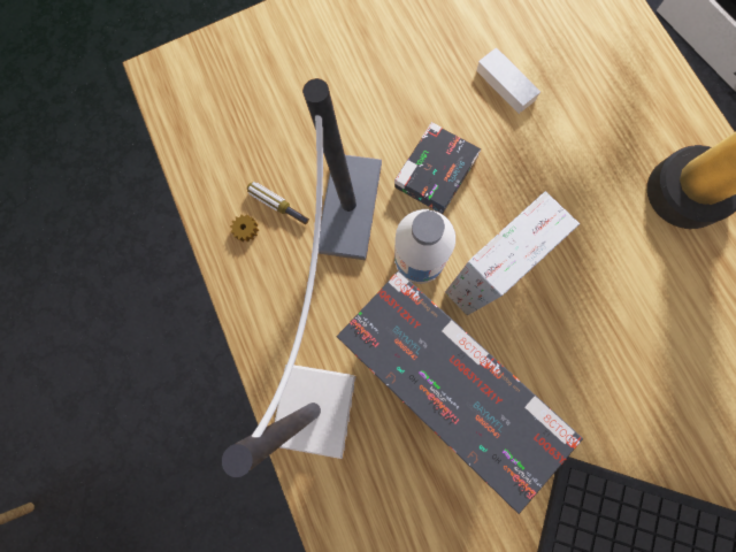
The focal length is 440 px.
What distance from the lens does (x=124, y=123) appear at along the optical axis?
1.586 meters

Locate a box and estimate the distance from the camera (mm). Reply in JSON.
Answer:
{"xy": [511, 254], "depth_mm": 358}

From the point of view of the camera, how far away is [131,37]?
65.00 inches

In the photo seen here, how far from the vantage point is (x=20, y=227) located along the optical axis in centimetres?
153.5

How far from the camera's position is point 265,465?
1342 mm

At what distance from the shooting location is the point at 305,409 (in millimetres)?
433

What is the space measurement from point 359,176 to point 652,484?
47.0cm

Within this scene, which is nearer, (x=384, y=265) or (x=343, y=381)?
(x=343, y=381)

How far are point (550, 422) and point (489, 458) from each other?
4.5cm

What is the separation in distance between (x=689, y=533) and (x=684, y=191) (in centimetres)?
36.2

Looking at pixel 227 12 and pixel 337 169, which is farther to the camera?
pixel 227 12

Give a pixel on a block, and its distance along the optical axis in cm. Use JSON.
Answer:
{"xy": [507, 81], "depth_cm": 55.1}

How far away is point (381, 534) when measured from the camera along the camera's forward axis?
0.481 m

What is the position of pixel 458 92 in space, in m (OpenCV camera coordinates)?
(0.118, -0.239, 0.573)

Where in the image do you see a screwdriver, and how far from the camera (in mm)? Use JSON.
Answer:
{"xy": [274, 201], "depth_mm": 541}

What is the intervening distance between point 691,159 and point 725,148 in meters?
0.074

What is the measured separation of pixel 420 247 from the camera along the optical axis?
1.368 feet

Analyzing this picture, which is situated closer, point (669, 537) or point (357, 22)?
point (669, 537)

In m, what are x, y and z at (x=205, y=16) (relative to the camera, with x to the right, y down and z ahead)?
(-0.611, -0.974, 1.649)

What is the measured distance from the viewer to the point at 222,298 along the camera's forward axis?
0.540 meters
